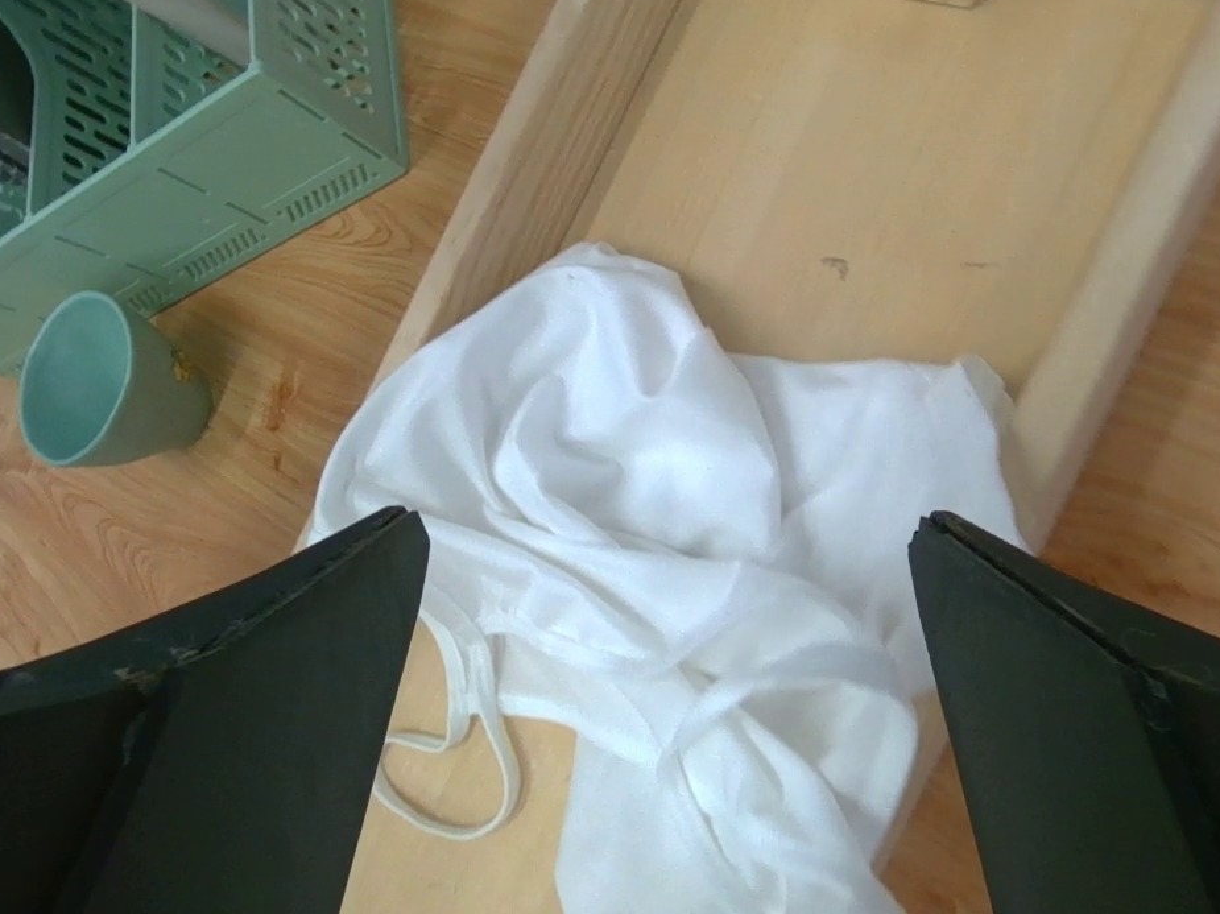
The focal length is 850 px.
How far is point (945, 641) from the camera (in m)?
0.13
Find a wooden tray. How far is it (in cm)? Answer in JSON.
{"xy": [913, 173], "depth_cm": 29.8}
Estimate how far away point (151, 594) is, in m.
0.45
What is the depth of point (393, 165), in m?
0.42
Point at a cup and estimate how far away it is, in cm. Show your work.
Location: (86, 355)
Endpoints: (20, 379), (203, 379)
Apparent size = 203 - 20 = 183 px
Physical size ≈ 9.2 cm
Depth = focal length × physical size / apparent size = 850 × 9.2 / 183 = 42.7 cm
